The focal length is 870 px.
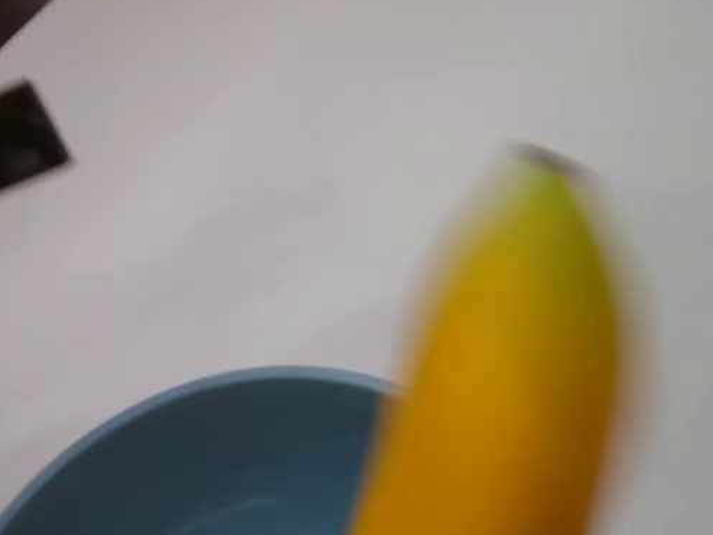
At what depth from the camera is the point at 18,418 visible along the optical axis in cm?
45.6

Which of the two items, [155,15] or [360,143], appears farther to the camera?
[155,15]

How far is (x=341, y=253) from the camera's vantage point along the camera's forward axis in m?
0.44

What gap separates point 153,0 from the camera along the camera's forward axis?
72.2cm

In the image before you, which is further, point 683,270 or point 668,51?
point 668,51

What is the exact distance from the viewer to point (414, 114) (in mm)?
493

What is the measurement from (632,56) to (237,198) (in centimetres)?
23.2

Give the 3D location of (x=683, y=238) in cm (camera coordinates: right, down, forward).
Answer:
(14.0, -1.2, 36.8)

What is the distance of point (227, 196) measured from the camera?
20.15 inches

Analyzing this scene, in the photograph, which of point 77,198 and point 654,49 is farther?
point 77,198

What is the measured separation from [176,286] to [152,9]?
0.33 metres

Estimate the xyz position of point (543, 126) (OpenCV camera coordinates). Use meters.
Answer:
(0.097, -0.073, 0.446)

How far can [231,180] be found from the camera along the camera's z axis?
1.704 feet

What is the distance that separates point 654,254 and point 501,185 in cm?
9.0

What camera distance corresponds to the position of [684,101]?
419 mm

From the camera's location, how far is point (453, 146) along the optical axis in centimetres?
46.3

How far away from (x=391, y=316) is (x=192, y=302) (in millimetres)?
118
